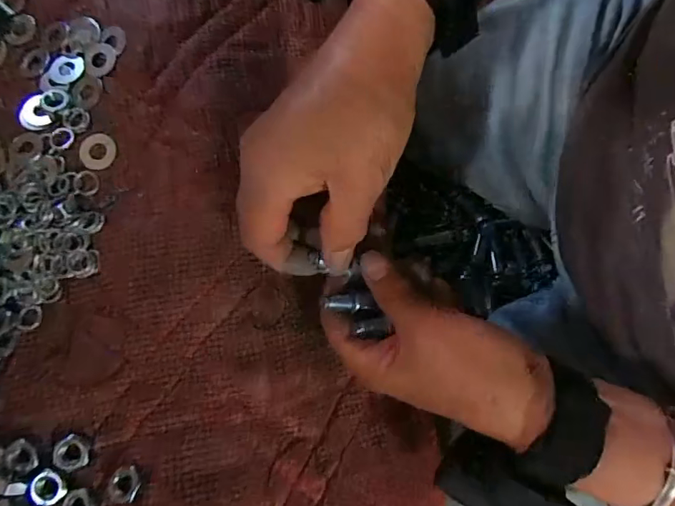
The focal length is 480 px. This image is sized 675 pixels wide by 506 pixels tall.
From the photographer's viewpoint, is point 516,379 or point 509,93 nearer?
point 516,379

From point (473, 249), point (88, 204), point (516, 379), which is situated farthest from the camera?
point (473, 249)

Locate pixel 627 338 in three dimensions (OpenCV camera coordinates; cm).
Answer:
(17.7, 5.2, 29.3)

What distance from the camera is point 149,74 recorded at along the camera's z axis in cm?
29.0

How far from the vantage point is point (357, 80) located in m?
0.199

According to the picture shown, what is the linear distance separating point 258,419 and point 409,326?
0.095m

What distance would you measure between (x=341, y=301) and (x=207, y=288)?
7.3cm

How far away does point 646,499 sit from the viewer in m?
0.216

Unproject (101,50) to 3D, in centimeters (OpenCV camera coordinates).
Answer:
(-14.5, -12.5, 29.5)

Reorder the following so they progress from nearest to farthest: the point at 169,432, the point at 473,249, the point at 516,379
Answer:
1. the point at 516,379
2. the point at 169,432
3. the point at 473,249

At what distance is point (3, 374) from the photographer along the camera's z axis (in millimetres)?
250

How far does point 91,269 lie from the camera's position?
10.31 inches

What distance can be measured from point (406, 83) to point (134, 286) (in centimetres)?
17.4

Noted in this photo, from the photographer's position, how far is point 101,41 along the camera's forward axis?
29.7 cm

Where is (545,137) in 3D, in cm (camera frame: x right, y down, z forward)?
(15.8, -8.8, 36.5)

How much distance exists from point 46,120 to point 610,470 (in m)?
0.352

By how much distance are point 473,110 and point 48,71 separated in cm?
28.9

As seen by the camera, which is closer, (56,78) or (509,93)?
(56,78)

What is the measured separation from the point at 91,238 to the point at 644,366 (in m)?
0.327

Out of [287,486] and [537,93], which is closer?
[287,486]

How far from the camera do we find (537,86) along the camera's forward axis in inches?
13.87

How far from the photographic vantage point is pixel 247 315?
266 mm

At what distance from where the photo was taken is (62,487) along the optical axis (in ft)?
0.771
